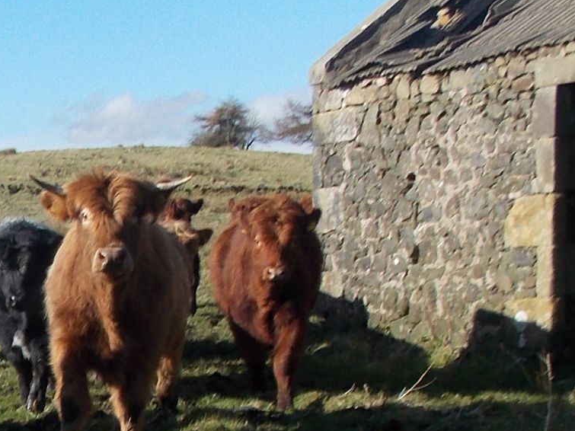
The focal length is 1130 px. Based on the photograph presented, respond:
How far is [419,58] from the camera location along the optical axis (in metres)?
11.4

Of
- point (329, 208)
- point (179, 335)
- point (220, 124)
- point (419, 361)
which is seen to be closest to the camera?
point (179, 335)

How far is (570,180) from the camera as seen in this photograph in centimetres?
978

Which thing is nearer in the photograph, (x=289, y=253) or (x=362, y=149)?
(x=289, y=253)

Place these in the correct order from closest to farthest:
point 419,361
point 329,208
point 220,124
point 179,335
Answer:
point 179,335 < point 419,361 < point 329,208 < point 220,124

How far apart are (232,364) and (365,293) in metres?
2.09

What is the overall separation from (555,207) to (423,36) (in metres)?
2.95

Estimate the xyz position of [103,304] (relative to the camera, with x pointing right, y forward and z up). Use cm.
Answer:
(-120, 749, -59)

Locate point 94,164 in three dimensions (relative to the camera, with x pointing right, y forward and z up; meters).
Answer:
(-6.57, 38.63, 1.76)

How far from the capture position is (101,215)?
7.46m

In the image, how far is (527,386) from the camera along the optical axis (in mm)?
9442

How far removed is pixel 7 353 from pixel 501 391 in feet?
13.5

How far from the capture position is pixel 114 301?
294 inches

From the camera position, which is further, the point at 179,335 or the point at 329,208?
the point at 329,208

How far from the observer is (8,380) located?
407 inches

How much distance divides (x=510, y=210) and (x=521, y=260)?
460 mm

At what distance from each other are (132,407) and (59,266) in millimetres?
1138

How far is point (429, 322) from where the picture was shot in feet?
37.0

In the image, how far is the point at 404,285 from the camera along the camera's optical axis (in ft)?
38.3

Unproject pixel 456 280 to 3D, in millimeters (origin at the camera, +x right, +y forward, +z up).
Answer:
(1631, 10910, -625)

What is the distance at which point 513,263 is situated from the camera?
400 inches

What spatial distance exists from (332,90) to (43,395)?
518cm

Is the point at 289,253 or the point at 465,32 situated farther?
the point at 465,32
